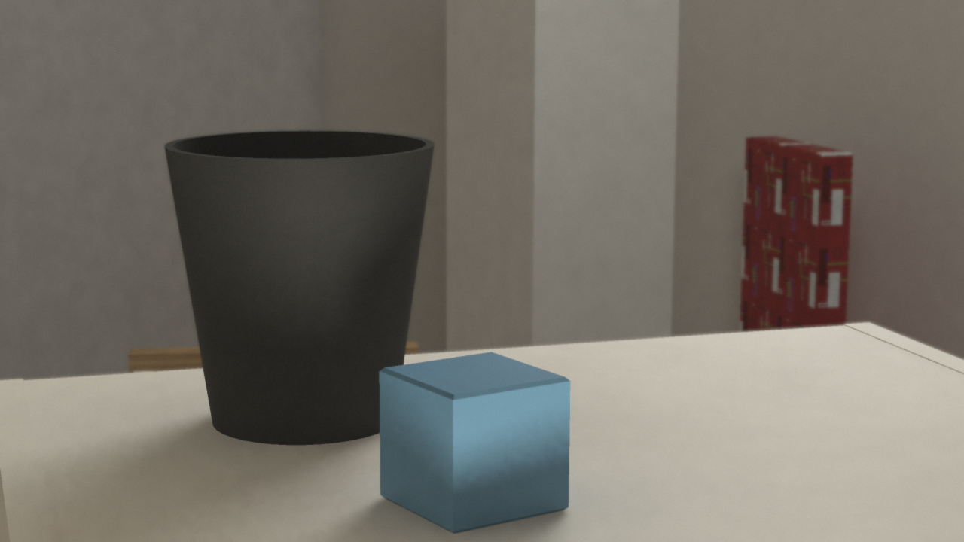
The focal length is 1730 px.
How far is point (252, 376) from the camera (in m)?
0.571
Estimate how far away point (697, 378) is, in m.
0.669
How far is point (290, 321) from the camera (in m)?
0.562
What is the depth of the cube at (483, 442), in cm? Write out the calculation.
True size: about 5.7 cm
Edge pixels: (379, 442), (568, 442)
Size in the image = 568 - 379 = 189 px
Depth = focal length * true size / size in the image = 1730 * 5.7 / 189 = 52.2 cm
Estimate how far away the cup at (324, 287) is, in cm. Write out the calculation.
True size: about 7.5 cm
Edge pixels: (189, 287), (413, 287)
Size in the image = 413 - 189 = 224 px
Depth = focal length * true size / size in the image = 1730 * 7.5 / 224 = 57.9 cm
